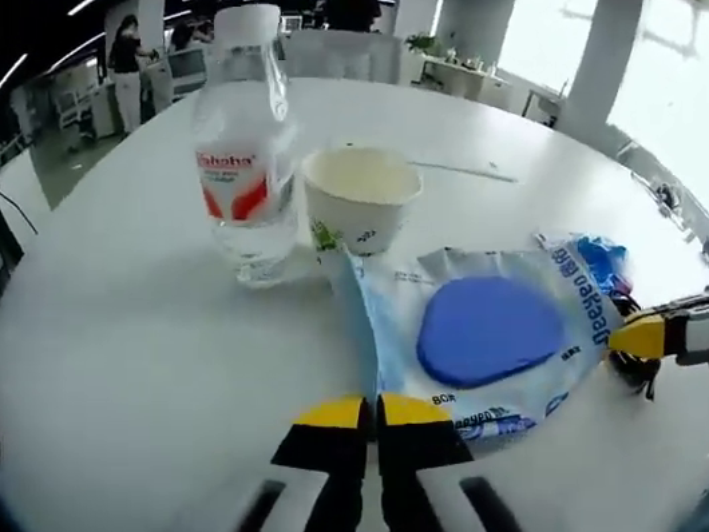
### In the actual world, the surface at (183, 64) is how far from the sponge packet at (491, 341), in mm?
2994 millimeters

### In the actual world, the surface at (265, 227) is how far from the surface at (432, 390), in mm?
128 millimeters

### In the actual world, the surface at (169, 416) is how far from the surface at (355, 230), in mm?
163 millimeters

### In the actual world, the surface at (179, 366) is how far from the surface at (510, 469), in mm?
219 millimeters

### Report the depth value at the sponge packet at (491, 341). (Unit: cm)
14.0 centimeters

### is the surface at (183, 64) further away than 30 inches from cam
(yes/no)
Yes

